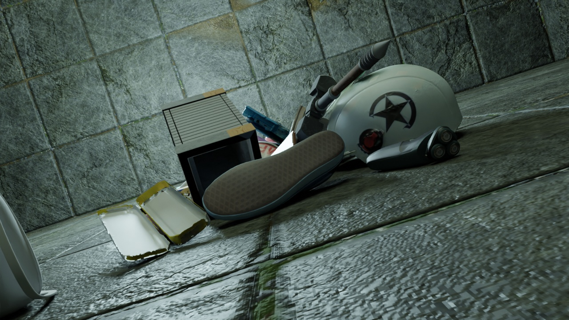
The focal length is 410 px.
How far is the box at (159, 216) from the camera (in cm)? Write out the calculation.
Opposite edges: (117, 248), (202, 209)
Real size across the line of sight ≈ 14.4 cm
Apparent size = sqrt((202 - 117)^2 + (248 - 209)^2) = 94 px
Depth = focal length * real size / apparent size = 410 * 14.4 / 94 = 62.8 cm
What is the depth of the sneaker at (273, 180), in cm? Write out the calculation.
Opposite edges: (204, 208), (344, 151)
Real size across the line of sight ≈ 24.0 cm
Apparent size = sqrt((344 - 204)^2 + (208 - 151)^2) = 151 px
Depth = focal length * real size / apparent size = 410 * 24.0 / 151 = 65.2 cm
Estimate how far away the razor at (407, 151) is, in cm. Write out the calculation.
Opposite edges: (369, 167), (456, 135)
Real size across the line of sight ≈ 13.5 cm
Apparent size = sqrt((456 - 369)^2 + (167 - 135)^2) = 93 px
Depth = focal length * real size / apparent size = 410 * 13.5 / 93 = 59.5 cm
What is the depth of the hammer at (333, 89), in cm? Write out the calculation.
Opposite edges: (377, 42), (294, 143)
Real size across the line of sight ≈ 22.6 cm
Apparent size = sqrt((377 - 294)^2 + (143 - 42)^2) = 131 px
Depth = focal length * real size / apparent size = 410 * 22.6 / 131 = 70.7 cm
